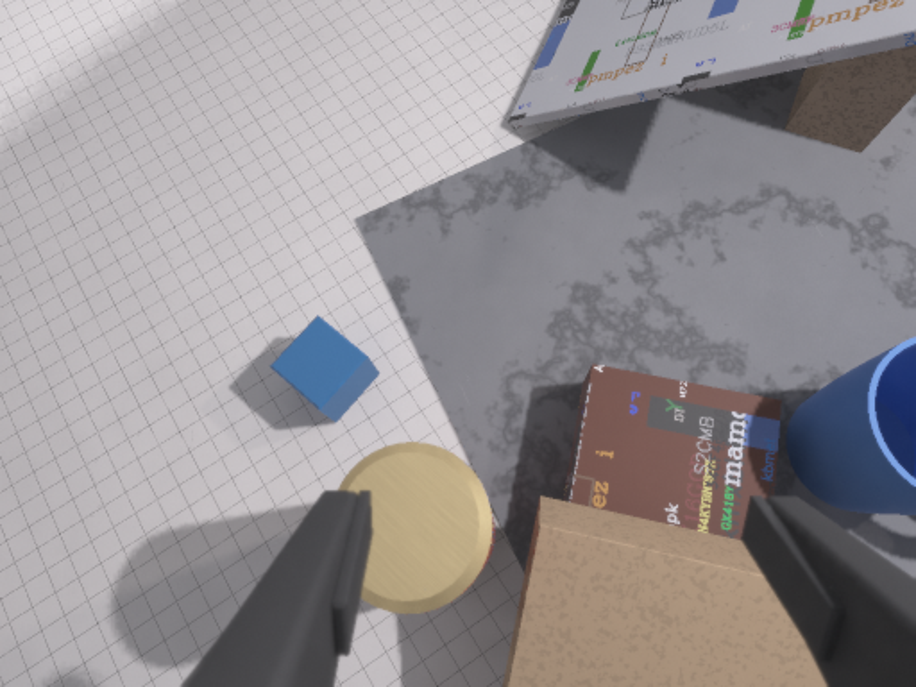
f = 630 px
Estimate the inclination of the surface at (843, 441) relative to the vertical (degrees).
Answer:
1 deg
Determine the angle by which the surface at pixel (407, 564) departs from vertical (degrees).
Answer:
90 deg
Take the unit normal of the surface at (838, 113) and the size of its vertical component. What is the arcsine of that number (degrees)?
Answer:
0 deg
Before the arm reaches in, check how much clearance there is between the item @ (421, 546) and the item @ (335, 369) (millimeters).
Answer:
56 millimetres
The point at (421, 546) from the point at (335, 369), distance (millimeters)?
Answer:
141 millimetres
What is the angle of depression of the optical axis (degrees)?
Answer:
72 deg
